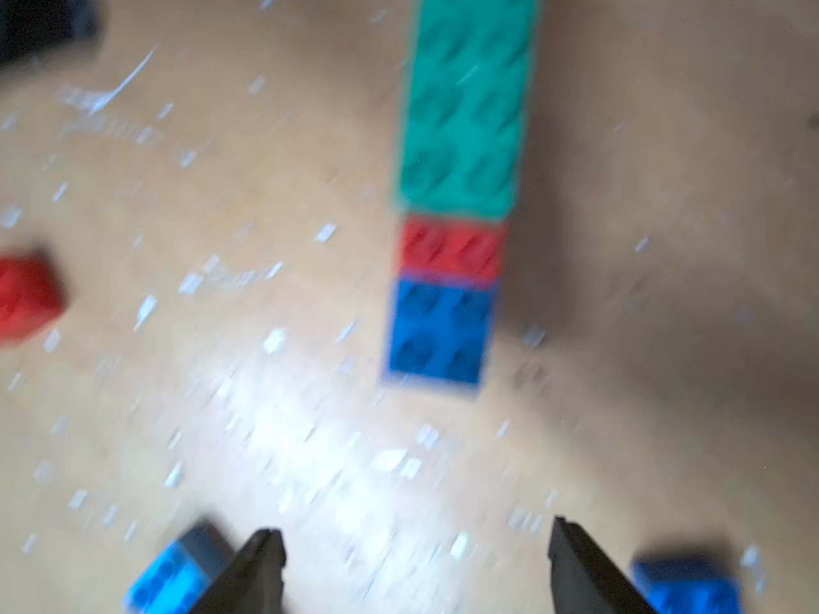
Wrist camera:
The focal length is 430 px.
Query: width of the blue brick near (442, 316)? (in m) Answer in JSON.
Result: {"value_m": 0.029}
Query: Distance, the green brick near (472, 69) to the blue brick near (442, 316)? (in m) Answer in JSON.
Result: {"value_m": 0.064}
